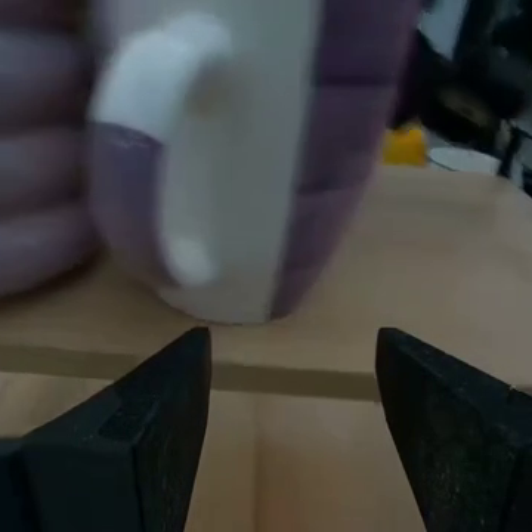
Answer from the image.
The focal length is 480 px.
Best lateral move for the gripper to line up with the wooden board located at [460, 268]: right.
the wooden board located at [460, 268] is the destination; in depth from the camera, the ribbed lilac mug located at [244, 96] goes farther
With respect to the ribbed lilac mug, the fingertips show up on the right side of the frame.
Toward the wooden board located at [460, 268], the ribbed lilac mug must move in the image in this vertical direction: down.
